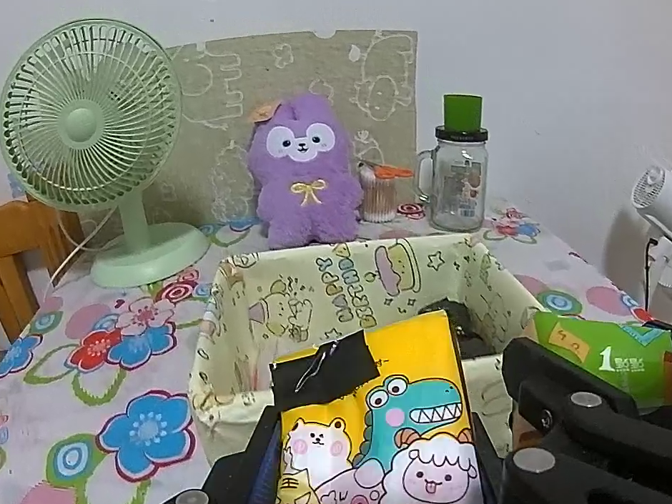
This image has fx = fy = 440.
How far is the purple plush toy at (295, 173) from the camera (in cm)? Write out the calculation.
Actual size ≈ 12.3 cm
Opposite edges: (258, 181), (349, 163)
Size in the image = √((349 − 258)² + (181 − 163)²) = 93 px
Distance from the camera = focal length × actual size ÷ size in the image = 440 × 12.3 ÷ 93 = 58.2 cm
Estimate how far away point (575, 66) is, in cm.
63.6
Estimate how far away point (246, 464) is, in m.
0.086
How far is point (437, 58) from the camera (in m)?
0.601
